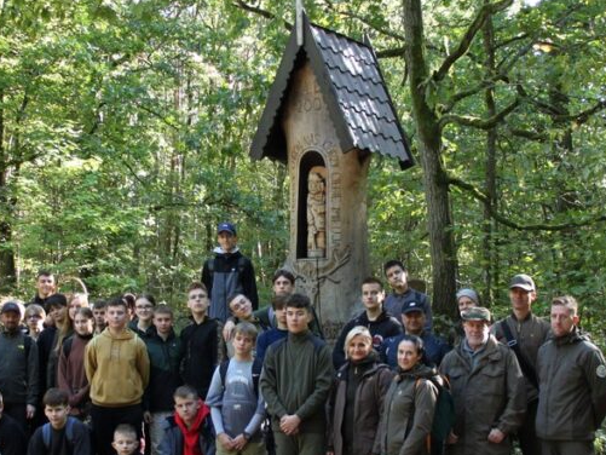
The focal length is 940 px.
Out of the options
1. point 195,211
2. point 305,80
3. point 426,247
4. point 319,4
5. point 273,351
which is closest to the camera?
point 273,351

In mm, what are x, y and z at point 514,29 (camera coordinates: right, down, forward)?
(2778, -2600, 12663)

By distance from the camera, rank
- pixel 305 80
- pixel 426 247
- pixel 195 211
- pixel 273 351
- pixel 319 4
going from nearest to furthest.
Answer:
1. pixel 273 351
2. pixel 305 80
3. pixel 319 4
4. pixel 426 247
5. pixel 195 211

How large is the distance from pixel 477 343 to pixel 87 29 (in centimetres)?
1394

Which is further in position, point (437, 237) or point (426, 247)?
point (426, 247)

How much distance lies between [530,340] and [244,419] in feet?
7.49

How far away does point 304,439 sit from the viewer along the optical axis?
23.3 ft

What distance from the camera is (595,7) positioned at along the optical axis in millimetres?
10788

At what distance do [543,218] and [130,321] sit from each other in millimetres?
5572

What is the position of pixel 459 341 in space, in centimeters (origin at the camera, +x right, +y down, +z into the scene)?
(123, 90, 748)

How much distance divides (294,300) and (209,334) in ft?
4.31

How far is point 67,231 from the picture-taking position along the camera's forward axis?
1598cm

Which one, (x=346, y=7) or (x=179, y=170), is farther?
(x=179, y=170)

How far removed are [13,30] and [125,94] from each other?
4.31 meters

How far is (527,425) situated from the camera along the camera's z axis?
7.11m

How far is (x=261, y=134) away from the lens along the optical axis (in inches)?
362

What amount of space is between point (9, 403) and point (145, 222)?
8964 millimetres

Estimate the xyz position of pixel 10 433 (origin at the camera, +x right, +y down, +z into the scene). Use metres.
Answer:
(-2.49, 1.75, 7.86)

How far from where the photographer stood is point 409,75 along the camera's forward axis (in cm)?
1049

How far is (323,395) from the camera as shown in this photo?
700 centimetres

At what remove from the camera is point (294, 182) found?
9.20 meters

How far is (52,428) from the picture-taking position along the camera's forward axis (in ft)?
25.3

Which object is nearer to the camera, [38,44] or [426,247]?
[426,247]
